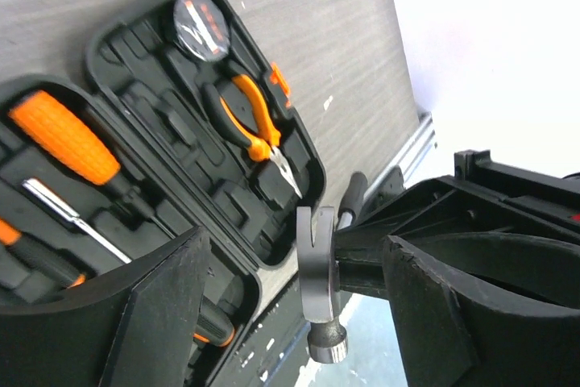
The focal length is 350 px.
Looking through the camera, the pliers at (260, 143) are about 34 centimeters away.
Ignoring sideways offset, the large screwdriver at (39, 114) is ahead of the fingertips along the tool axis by 8 centimeters.
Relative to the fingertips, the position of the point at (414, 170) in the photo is higher.
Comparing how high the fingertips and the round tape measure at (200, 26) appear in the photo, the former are lower.
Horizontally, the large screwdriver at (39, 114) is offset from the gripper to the left.
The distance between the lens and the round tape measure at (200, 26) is 28 centimeters.
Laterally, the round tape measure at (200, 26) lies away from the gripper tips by 8 centimeters left.
